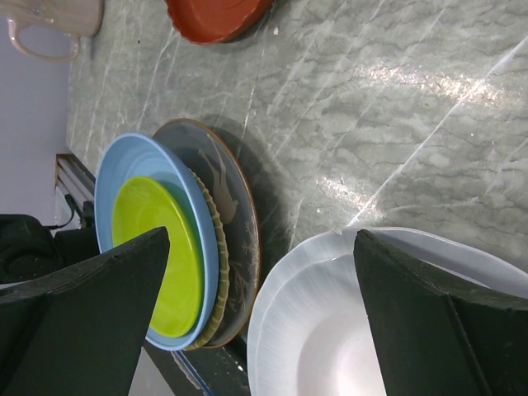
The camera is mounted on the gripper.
is the lime green plate at [145, 206] left of my fingertips? Answer: Yes.
In camera-relative terms, what left/right, up/down and forward/back movement carries the lime green plate at [145, 206] to the position of the blue plate at [133, 156]? Give it in millimetres. Count right and up and forward as positive. Answer: -14, 48, 5
